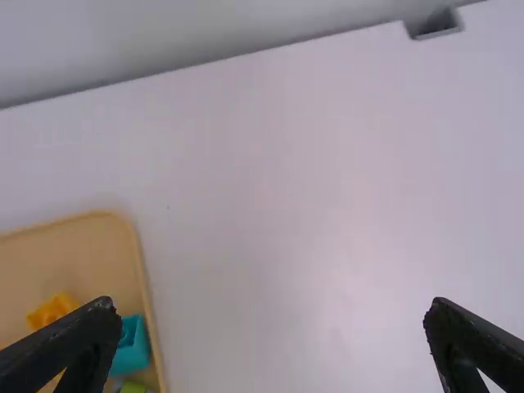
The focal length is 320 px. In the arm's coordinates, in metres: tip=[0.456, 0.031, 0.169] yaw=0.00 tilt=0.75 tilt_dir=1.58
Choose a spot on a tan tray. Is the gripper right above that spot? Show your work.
Tan tray: pixel (77, 245)
Spot straight below the gripper: (272, 303)
Gap right in the picture ≈ -0.176 m
Gap up in the picture ≈ 0.051 m
Picture right, in the arm's axes = (cos(yaw), sin(yaw)) = (cos(0.00), sin(0.00)) = (1.000, 0.000)
Picture up, in the arm's axes = (-sin(yaw), cos(yaw)) = (0.000, 1.000)
Move = gap right × picture right + gap up × picture up = -0.176 × (1.000, 0.000) + 0.051 × (0.000, 1.000) = (-0.176, 0.051) m
Target = tip + move = (0.456, 0.031) + (-0.176, 0.051) = (0.280, 0.082) m
Length of the move = √((-0.176)² + 0.051²) = 0.183 m
Lined up (within 0.02 m)? 0.183 ≥ 0.02, so no
